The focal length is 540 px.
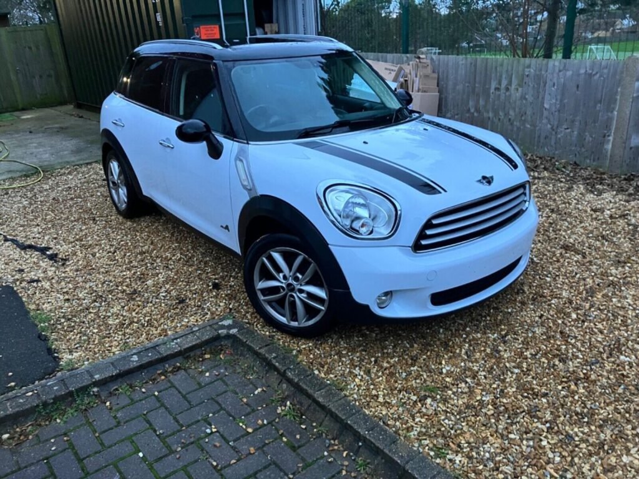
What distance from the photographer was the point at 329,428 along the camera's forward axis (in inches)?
113

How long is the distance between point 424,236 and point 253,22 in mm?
7769

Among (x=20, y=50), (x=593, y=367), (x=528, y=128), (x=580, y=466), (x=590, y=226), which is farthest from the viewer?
(x=20, y=50)

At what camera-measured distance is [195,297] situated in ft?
13.7

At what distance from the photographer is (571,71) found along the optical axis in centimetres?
668

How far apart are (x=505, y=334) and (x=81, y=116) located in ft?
38.9

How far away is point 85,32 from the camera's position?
11750 mm

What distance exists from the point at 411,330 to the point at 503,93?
16.8ft

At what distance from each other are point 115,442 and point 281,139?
204cm

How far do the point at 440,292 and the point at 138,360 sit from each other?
6.21 feet

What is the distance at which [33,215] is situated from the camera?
20.5 feet

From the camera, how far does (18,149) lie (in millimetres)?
9602

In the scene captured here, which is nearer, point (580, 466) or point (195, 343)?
point (580, 466)

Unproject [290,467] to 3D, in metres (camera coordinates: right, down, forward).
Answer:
(-0.14, 1.12, 2.66)

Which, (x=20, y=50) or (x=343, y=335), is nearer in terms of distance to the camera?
(x=343, y=335)

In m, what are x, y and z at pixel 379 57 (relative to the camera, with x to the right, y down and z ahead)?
(1.04, -3.16, 9.41)

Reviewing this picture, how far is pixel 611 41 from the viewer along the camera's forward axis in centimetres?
665

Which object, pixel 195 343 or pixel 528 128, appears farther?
pixel 528 128

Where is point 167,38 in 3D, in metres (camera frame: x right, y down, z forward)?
(-2.57, -3.41, 9.20)

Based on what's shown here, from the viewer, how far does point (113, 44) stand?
1084 cm

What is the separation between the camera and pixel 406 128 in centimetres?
395

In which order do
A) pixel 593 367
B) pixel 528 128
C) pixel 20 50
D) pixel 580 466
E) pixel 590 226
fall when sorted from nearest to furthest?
pixel 580 466 < pixel 593 367 < pixel 590 226 < pixel 528 128 < pixel 20 50

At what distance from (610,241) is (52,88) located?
45.8ft
